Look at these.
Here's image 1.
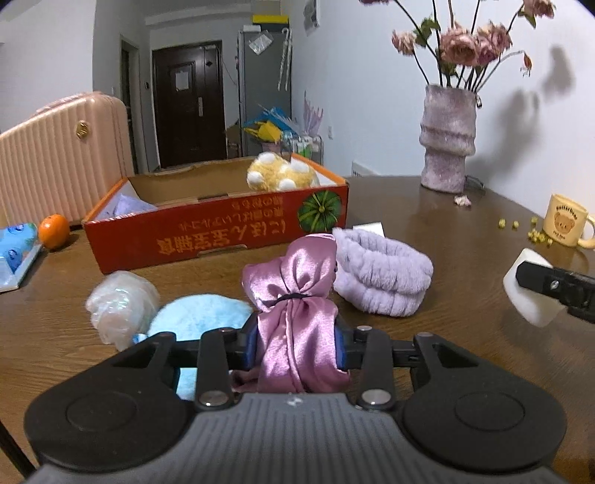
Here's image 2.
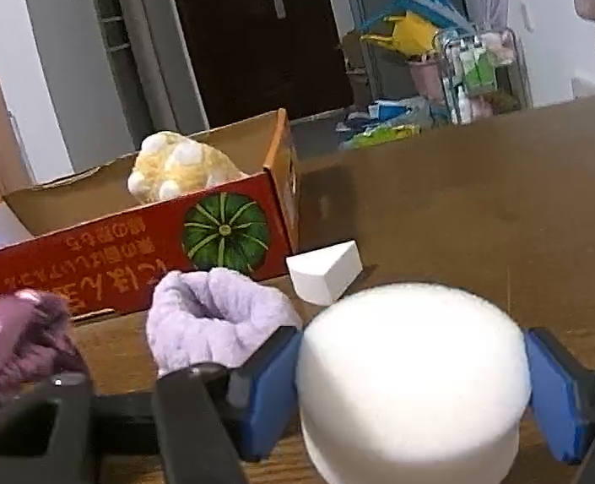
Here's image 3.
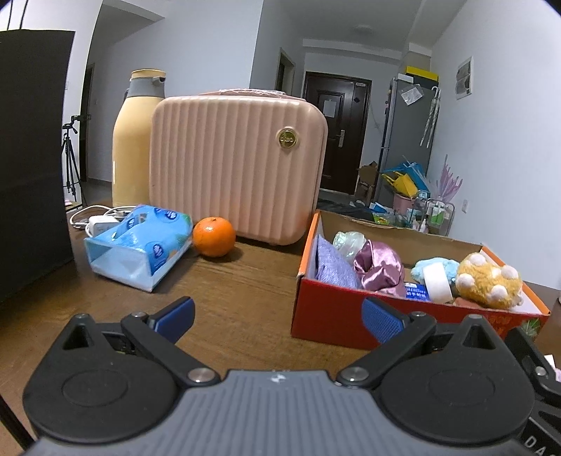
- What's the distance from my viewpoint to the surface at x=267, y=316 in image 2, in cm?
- Depth: 25.9 cm.
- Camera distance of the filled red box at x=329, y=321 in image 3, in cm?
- 22.4 cm from the camera.
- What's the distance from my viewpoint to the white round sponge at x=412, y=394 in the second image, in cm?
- Approximately 12.0 cm.
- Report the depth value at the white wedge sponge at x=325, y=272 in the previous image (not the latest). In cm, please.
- That's 34.5 cm.
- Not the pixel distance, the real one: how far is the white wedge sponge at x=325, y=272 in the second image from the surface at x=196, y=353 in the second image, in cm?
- Roughly 11.4 cm.
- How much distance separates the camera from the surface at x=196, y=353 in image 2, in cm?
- About 25.1 cm.
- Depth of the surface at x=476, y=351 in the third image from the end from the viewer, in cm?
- Roughly 18.1 cm.
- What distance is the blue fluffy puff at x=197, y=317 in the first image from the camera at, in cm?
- 17.5 cm or so.
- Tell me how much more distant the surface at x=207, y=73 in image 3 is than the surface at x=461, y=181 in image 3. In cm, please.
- Roughly 78.7 cm.
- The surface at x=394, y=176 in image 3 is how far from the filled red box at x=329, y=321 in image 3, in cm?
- 257.6 cm or so.
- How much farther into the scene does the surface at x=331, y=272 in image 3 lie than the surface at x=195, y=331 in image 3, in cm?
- I'd say 4.1 cm.
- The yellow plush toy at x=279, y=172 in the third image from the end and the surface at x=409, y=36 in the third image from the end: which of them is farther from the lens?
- It would be the surface at x=409, y=36 in the third image from the end.
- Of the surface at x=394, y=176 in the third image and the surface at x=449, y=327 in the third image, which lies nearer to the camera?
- The surface at x=449, y=327 in the third image, by the look of it.
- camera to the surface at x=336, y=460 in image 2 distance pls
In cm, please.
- It's roughly 12.4 cm from the lens.
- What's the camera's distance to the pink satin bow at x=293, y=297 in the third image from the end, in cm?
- Estimated at 13.7 cm.
